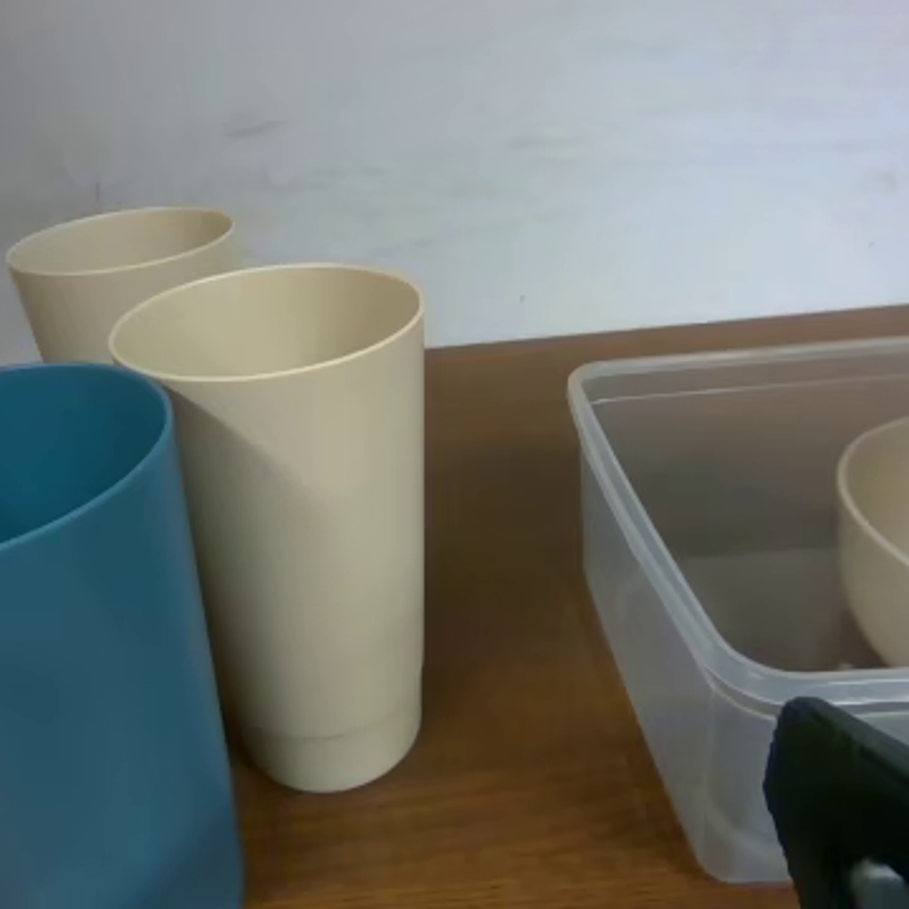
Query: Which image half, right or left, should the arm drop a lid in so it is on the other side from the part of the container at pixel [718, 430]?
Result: left
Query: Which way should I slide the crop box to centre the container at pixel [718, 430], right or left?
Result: right
